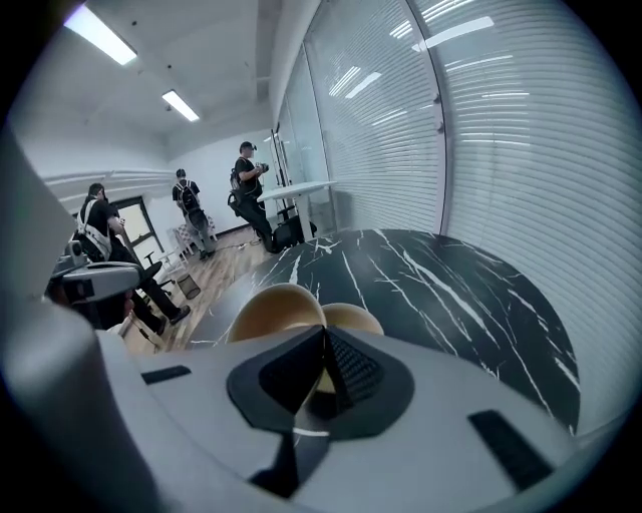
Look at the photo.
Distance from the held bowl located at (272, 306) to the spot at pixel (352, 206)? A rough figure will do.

114 cm

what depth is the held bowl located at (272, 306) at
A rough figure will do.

16 cm

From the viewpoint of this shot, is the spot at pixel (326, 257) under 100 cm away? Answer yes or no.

Yes

